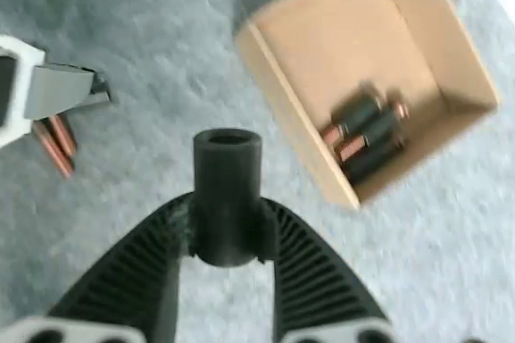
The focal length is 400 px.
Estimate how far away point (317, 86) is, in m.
0.33
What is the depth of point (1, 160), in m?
0.27
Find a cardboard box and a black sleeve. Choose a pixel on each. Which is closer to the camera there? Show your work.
Cardboard box: pixel (336, 41), depth ≈ 33.4 cm
Black sleeve: pixel (227, 194), depth ≈ 10.8 cm
Depths: 10.8 < 33.4
Closer to the camera: black sleeve
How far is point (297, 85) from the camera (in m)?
0.32
